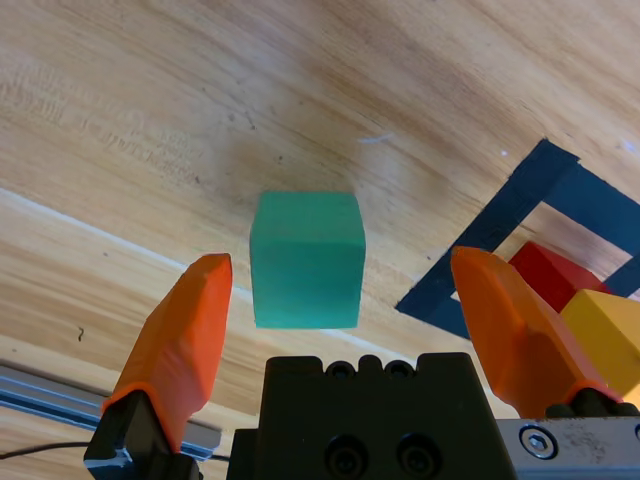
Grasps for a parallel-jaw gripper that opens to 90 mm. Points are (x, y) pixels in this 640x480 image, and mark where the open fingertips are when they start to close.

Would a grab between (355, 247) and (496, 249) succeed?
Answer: No

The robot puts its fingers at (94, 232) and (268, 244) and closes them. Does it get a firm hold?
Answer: No

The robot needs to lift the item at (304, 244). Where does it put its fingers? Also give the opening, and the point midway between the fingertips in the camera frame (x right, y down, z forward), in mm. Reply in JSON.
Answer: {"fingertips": [[234, 243], [379, 243]], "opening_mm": 62, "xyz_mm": [-5, 0, 168]}

